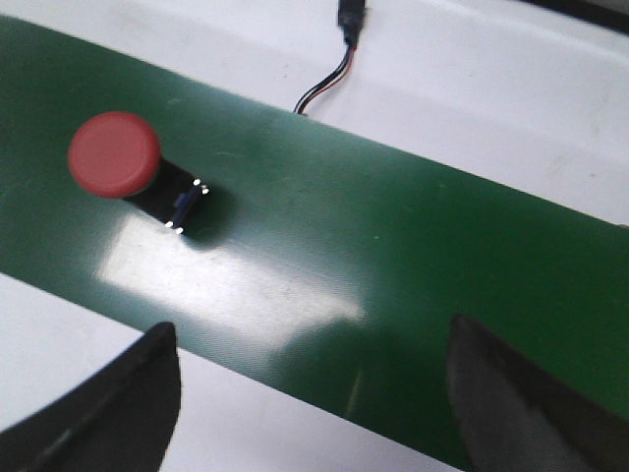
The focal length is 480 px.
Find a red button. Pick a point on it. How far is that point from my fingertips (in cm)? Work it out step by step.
Where the fingertips would meet: at (324, 357), depth: about 11.7 cm
Red button: at (114, 154), depth: about 18.5 cm
Ahead = object depth - fingertip depth = 18.5 - 11.7 = 6.8 cm
Right of the fingertips: about -7.8 cm
Down from the fingertips: about -5.8 cm
Straight-line distance = sqrt(ahead^2 + right^2 + down^2) = sqrt(6.8^2 + (-7.8)^2 + (-5.8)^2) = 11.9 cm
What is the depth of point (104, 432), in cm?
7.7
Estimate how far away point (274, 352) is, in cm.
25.1
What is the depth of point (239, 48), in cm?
36.5
